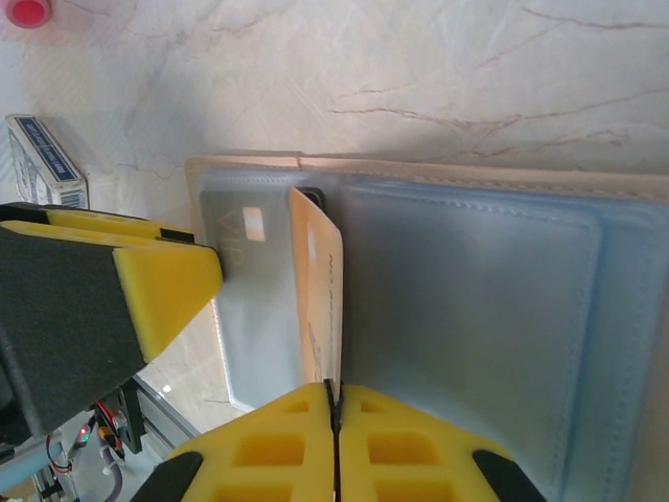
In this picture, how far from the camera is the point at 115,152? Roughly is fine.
Approximately 22 centimeters
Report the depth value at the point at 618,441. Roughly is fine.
Approximately 8 centimeters
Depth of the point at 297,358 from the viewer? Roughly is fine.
Approximately 14 centimeters
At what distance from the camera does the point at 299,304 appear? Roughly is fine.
Approximately 13 centimeters
